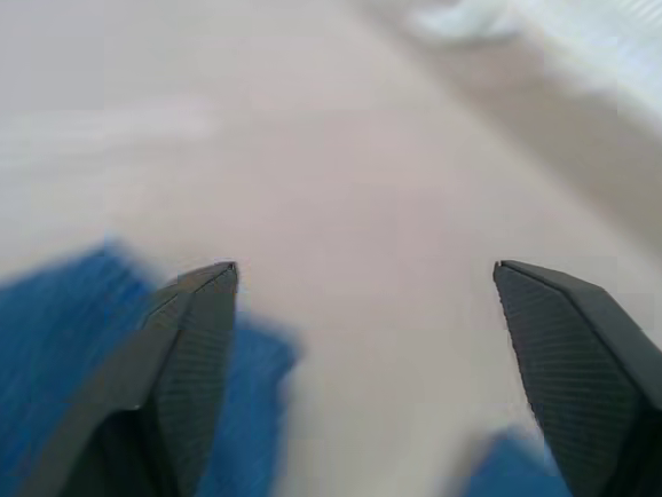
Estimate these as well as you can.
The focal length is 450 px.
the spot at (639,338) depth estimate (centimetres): 6.7
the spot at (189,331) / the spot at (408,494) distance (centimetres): 9.9
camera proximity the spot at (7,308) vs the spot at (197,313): spot at (197,313)
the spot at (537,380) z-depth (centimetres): 8.4
